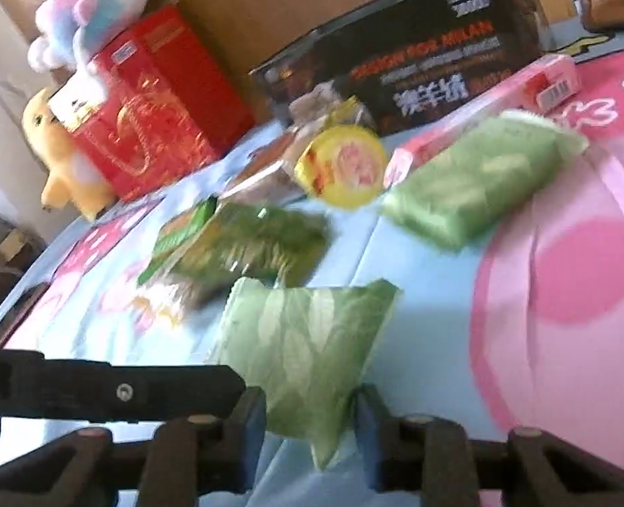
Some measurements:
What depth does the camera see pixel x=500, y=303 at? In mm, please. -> 161 millimeters
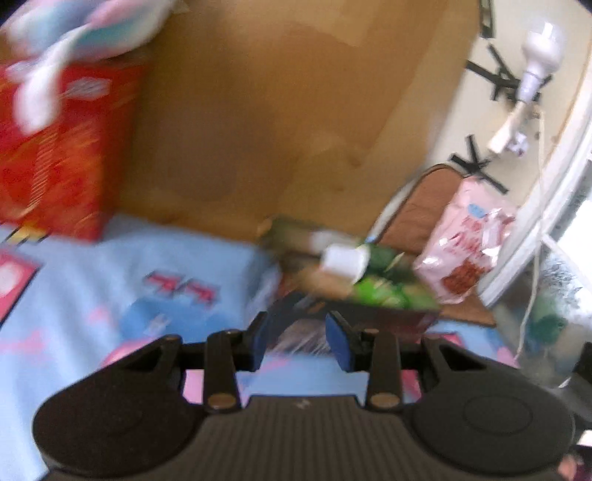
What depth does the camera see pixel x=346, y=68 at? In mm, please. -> 281 millimeters
